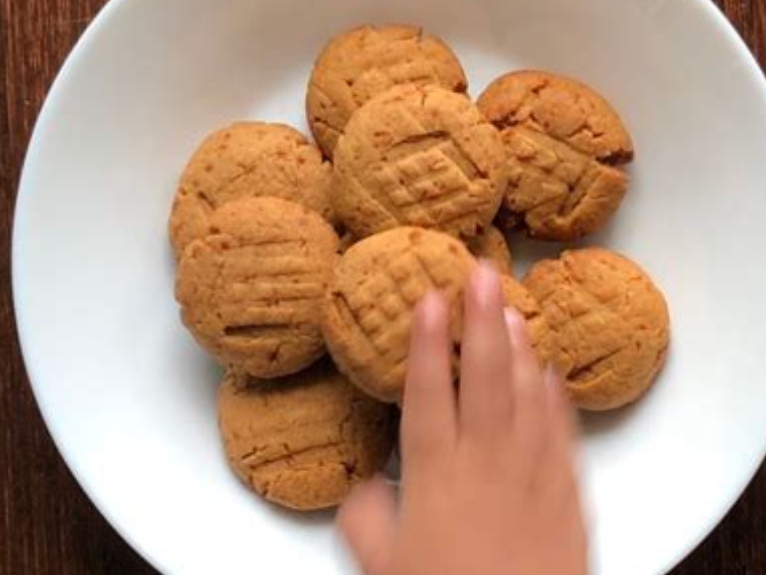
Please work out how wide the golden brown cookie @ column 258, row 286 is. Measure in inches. 1.9 in
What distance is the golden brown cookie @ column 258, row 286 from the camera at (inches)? 19.2 in
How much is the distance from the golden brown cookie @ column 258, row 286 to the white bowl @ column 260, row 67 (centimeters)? 7.7 cm
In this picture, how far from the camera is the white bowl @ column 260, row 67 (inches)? 20.8 in
